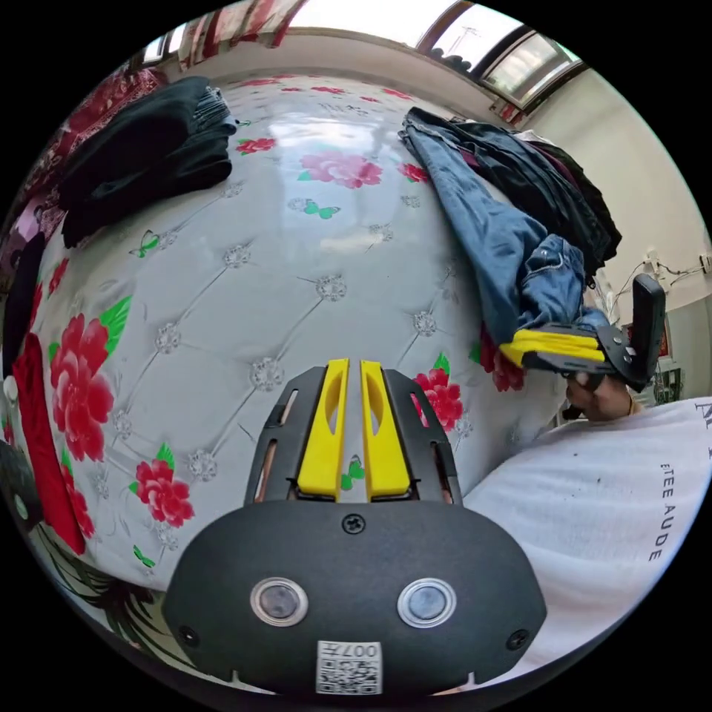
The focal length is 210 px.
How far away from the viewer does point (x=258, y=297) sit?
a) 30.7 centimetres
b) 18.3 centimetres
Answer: b
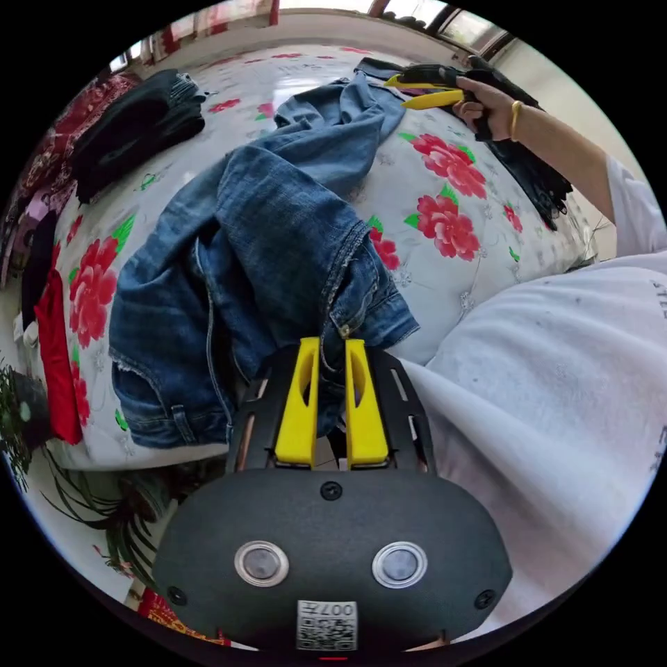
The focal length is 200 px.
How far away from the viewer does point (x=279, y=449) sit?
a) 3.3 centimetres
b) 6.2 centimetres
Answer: b
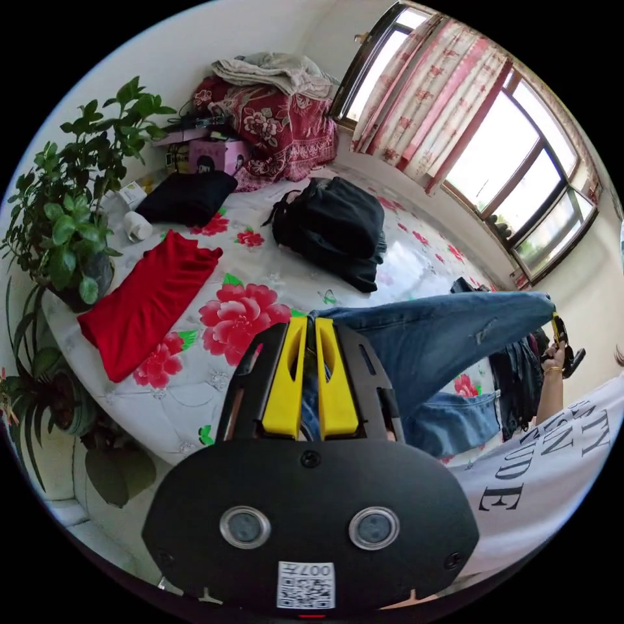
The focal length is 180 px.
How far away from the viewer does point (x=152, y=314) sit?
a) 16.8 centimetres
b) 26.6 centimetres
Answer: b
